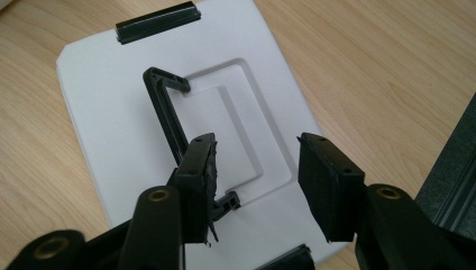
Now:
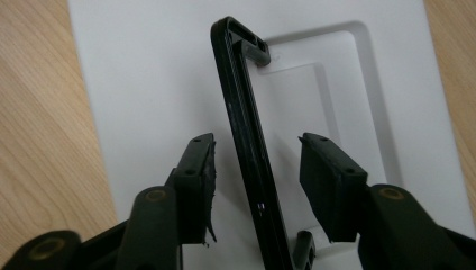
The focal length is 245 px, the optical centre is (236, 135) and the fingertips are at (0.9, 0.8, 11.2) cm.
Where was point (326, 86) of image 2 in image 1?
[230, 98]
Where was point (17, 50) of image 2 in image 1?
[22, 110]
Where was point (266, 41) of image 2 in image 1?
[185, 77]
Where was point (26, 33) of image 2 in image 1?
[28, 98]
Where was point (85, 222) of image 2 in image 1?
[81, 223]
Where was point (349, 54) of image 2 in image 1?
[240, 77]
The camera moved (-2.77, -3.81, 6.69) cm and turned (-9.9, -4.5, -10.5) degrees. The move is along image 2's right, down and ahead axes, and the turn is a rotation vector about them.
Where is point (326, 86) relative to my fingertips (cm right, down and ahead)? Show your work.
Match in image 1: (230, 98)
Lens distortion: small
Without the rotation = (230, 98) rotated by (9.9, 4.5, 10.5) degrees = (261, 54)
Disparity in x = 261 - 326 = -65 px
Pixels from centre = 261 - 236 = 25 px
Depth = (focal length * move right - pixels from centre * move ahead) / disparity = (245 * (-2.77) - 25 * 6.69) / (-65) = (-678.65 - 167.25) / (-65) = -845.9 / (-65) = 13.0 cm
Right of the camera = (x - centre x) * depth / focal length = (326 - 236) * 13.0 / 245 = 4.8 cm
Down from the camera = (y - centre y) * depth / focal length = (86 - 135) * 13.0 / 245 = -2.6 cm
Offset = (right, down, depth) - fingertips = (4.8, -2.6, 13.0) - (0.9, 0.8, 11.2) = (3.9, -3.4, 1.8) cm
Is that point where the fingertips would close? no
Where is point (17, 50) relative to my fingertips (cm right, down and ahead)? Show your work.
Match in image 1: (22, 110)
Lens distortion: small
Without the rotation = (22, 110) rotated by (9.9, 4.5, 10.5) degrees = (57, 32)
Disparity in x = 57 - 17 = 40 px
Pixels from centre = 57 - 236 = -179 px
Depth = (focal length * move right - pixels from centre * move ahead) / disparity = (245 * (-2.77) - (-179) * 6.69) / 40 = (-678.65 - (-1197.51)) / 40 = 518.86 / 40 = 13.0 cm
Right of the camera ~ -11.8 cm
Down from the camera ~ -4.6 cm
Offset = (right, down, depth) - fingertips = (-11.8, -4.6, 13.0) - (0.9, 0.8, 11.2) = (-12.7, -5.4, 1.8) cm
Is that point where the fingertips would close? no
